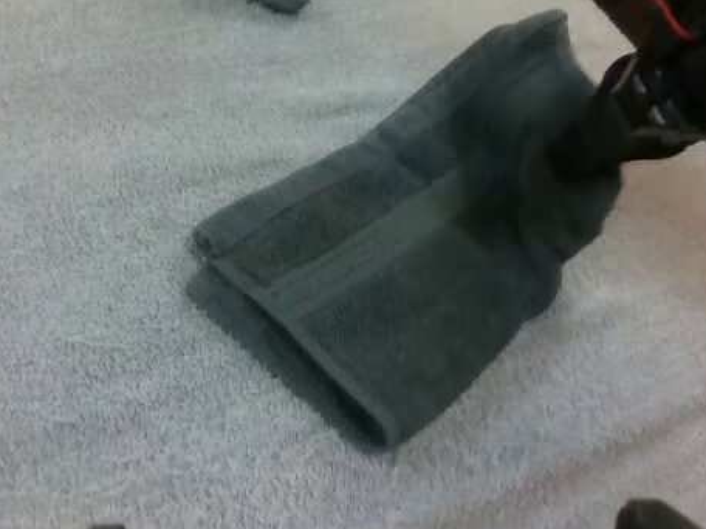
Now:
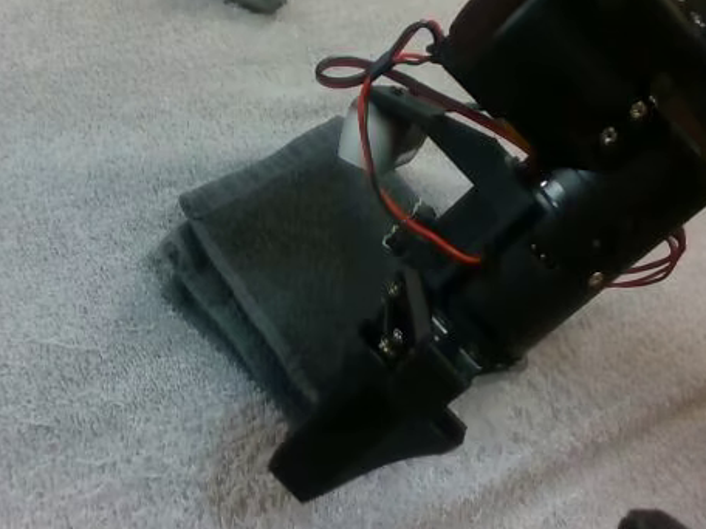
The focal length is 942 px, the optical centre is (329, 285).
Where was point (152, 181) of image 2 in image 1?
[176, 181]
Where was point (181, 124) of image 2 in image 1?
[205, 124]
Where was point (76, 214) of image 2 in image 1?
[101, 213]
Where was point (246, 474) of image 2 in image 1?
[269, 471]
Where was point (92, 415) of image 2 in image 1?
[116, 412]
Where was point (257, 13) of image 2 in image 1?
[280, 13]
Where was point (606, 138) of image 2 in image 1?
moved
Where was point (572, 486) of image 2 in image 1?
[594, 487]
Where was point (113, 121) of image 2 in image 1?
[137, 121]
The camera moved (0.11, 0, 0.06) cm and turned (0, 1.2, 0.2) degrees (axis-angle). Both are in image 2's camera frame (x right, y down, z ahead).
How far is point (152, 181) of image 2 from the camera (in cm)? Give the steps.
In image 1: (176, 181)
Lens distortion: small
With the camera's turn undone = (176, 181) rotated by (0, -1.2, -0.2) degrees = (155, 181)
Shift in x = 155 − 152 = 3 px, too small to triangulate
Depth by eye ≈ 37.6 cm
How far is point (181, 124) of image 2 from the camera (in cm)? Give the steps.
In image 1: (205, 124)
Lens distortion: small
With the camera's turn undone = (205, 124) rotated by (0, -1.2, -0.2) degrees = (184, 124)
Shift in x = 184 − 181 = 3 px, too small to triangulate
Depth by eye ≈ 39.9 cm
